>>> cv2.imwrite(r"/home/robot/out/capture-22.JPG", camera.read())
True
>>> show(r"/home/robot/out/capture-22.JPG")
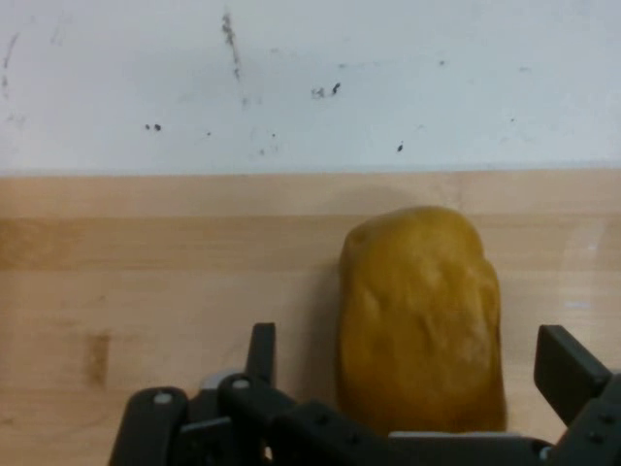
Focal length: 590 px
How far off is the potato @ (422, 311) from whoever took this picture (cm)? 18.6
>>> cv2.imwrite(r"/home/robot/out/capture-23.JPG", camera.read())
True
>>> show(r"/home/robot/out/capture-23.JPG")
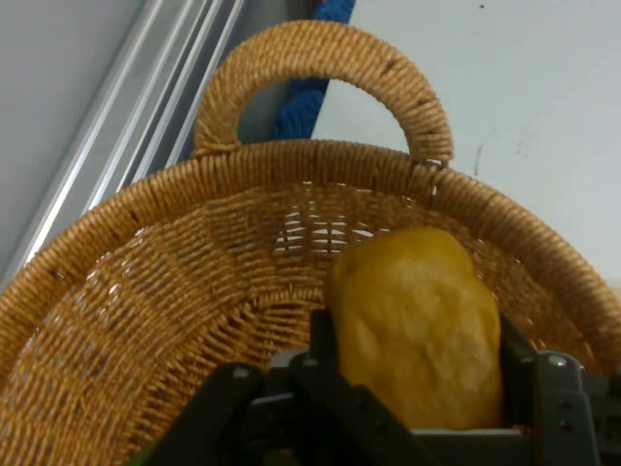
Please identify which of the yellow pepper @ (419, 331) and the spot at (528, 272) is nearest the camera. yellow pepper @ (419, 331)
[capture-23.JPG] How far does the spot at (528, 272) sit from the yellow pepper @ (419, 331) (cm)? 9.6
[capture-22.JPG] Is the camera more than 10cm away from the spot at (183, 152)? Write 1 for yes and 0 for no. 1
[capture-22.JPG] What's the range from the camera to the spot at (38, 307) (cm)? 24.3
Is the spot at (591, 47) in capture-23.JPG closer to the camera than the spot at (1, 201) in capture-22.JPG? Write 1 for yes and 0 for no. 0
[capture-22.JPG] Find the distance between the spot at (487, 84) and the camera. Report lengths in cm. 28.2
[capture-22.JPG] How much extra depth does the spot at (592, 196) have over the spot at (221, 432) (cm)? 12.5
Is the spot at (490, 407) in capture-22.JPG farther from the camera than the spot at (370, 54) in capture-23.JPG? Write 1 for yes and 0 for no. 0
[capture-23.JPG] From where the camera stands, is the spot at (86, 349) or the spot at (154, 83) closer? spot at (86, 349)
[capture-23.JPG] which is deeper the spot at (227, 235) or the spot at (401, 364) spot at (227, 235)
